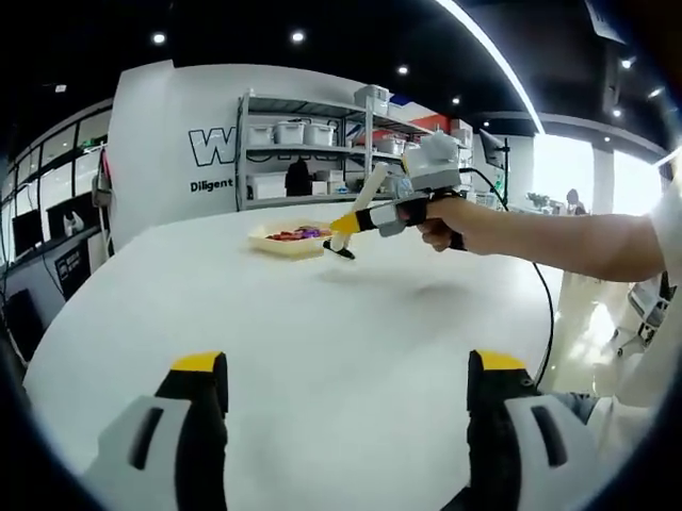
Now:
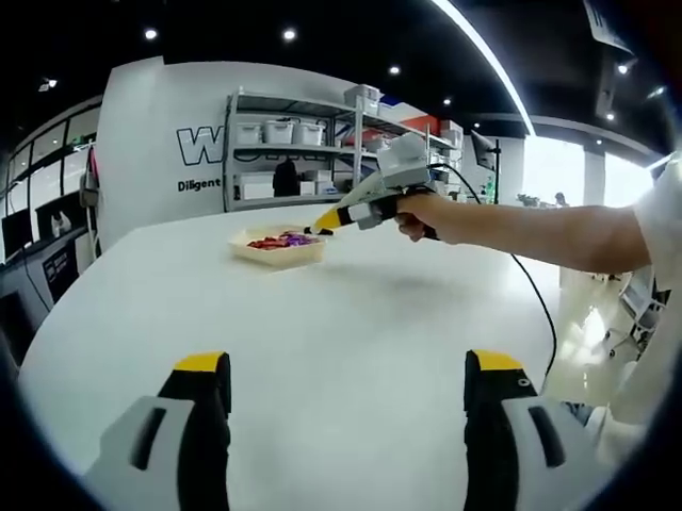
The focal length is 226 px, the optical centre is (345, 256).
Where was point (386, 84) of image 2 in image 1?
[395, 84]
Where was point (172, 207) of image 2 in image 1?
[184, 207]
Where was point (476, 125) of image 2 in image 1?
[485, 123]
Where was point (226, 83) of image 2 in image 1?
[237, 85]
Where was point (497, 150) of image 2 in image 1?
[505, 149]
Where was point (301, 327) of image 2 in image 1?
[317, 307]
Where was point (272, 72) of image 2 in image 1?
[281, 74]
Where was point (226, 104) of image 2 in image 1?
[237, 106]
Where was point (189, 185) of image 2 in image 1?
[201, 186]
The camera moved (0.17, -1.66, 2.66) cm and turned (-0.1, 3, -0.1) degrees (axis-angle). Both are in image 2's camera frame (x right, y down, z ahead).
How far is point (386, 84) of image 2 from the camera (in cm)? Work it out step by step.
Same point in image 1: (395, 84)
Lens distortion: too large to triangulate
Estimated depth ≈ 297.4 cm
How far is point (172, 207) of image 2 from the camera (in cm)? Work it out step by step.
Same point in image 1: (184, 207)
Lens distortion: too large to triangulate
Estimated depth ≈ 192.1 cm
